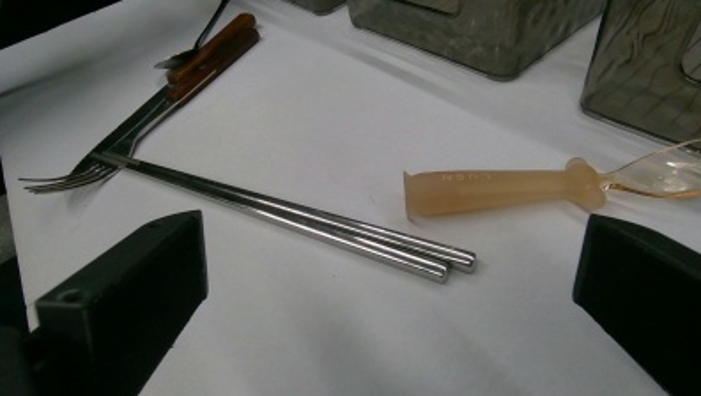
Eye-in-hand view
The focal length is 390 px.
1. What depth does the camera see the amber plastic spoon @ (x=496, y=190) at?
about 0.160 meters
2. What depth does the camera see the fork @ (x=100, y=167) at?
about 0.240 meters
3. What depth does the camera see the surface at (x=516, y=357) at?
about 0.126 meters
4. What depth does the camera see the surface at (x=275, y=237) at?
about 0.180 meters
